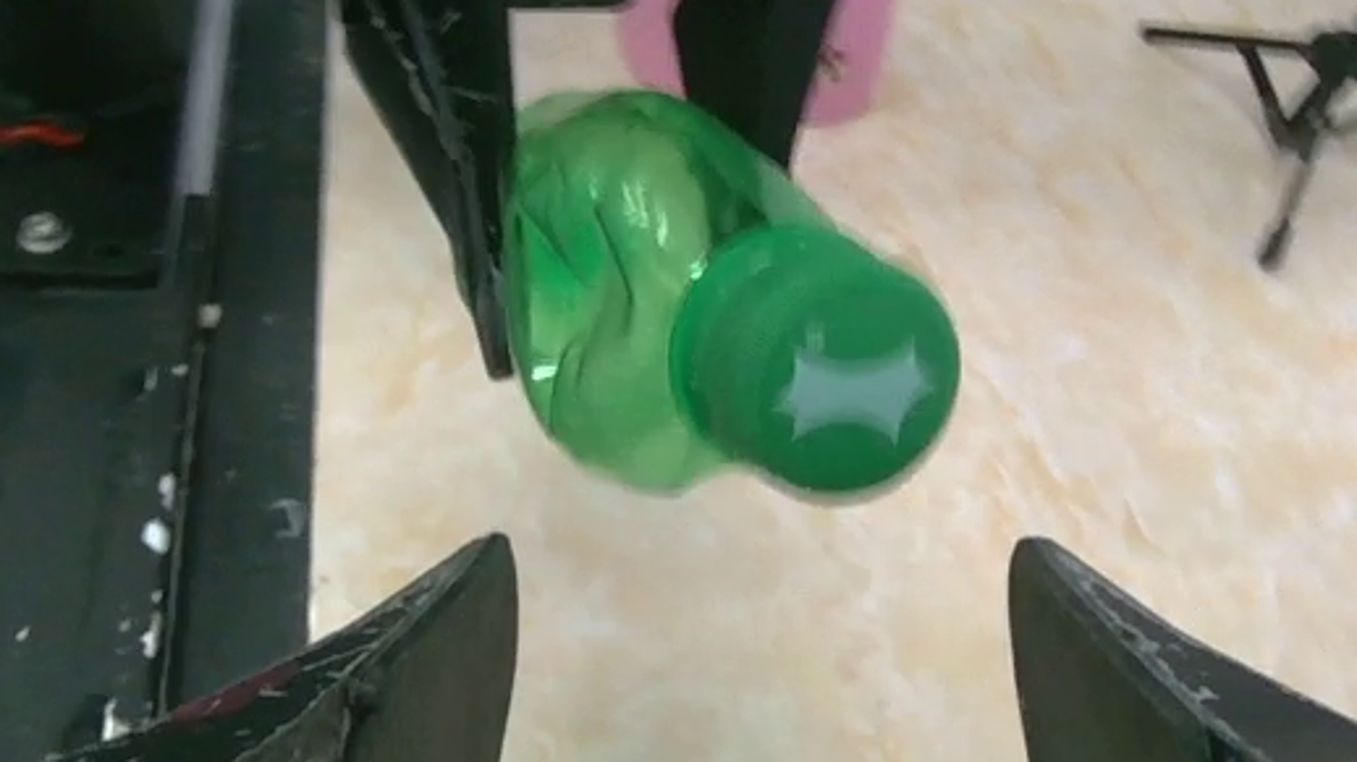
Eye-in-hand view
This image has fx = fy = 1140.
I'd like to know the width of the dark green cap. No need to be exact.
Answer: 36 millimeters
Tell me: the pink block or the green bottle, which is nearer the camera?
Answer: The green bottle
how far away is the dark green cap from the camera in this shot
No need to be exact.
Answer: 125 millimeters
